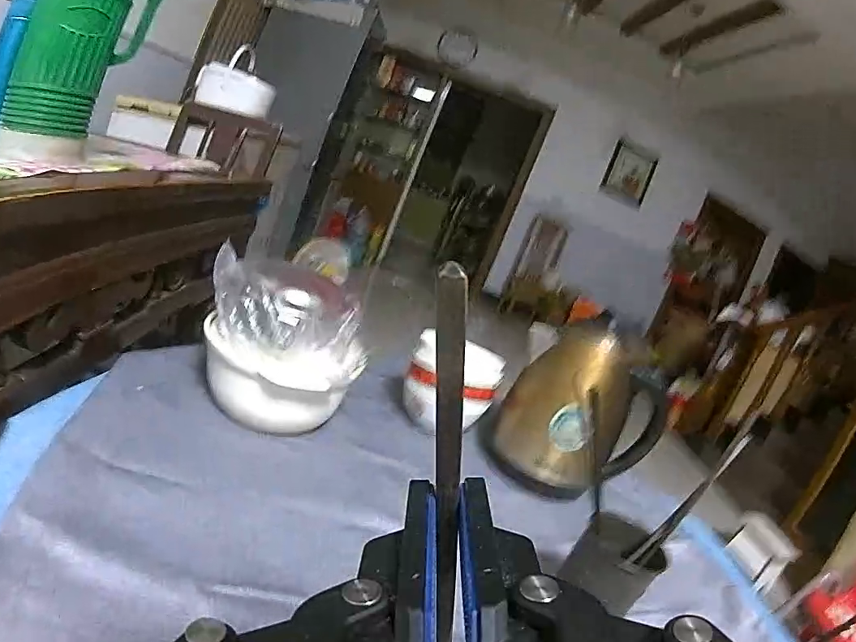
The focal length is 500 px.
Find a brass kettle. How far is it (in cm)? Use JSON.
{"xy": [535, 436], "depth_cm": 58.1}
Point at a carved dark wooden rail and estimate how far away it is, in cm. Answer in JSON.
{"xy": [121, 245], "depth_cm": 46.1}
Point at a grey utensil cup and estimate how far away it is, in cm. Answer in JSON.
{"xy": [594, 567], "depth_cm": 35.4}
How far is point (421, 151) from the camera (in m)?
4.473
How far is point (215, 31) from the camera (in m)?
1.937
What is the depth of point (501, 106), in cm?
447.1
